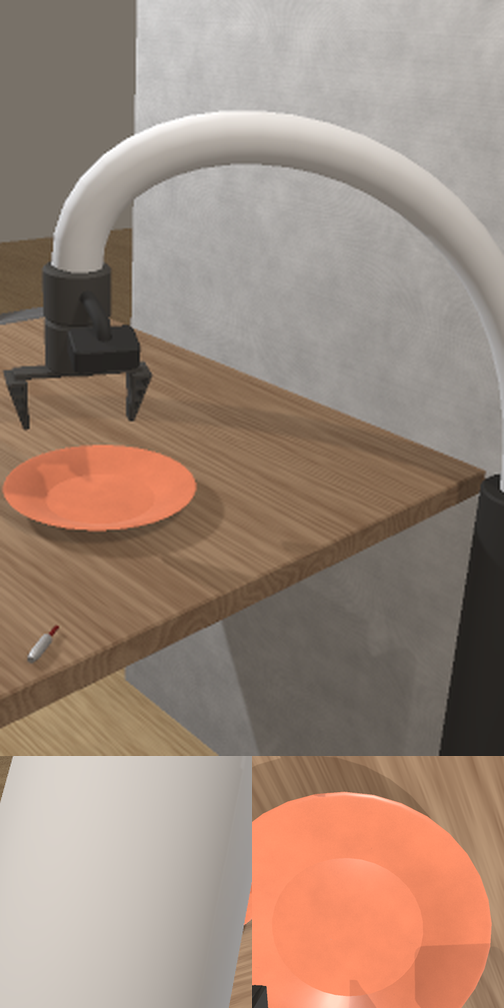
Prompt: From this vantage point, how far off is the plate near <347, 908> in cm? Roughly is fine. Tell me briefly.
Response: Maybe 20 centimetres.

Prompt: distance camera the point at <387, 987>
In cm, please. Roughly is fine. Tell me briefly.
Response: The camera is 21 centimetres from the point at <387, 987>.

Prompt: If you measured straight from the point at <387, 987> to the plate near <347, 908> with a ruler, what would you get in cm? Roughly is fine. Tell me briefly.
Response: Estimated: 7 centimetres.

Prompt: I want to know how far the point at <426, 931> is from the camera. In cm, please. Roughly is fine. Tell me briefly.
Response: It's roughly 20 centimetres from the lens.

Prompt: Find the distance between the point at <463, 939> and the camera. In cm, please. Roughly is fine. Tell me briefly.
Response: The camera is 19 centimetres from the point at <463, 939>.

